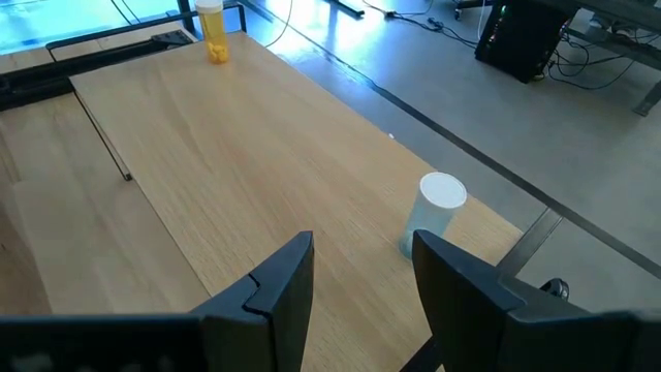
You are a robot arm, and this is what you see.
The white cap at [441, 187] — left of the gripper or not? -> No
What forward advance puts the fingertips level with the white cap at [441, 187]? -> The white cap at [441, 187]: 7.7 centimetres.
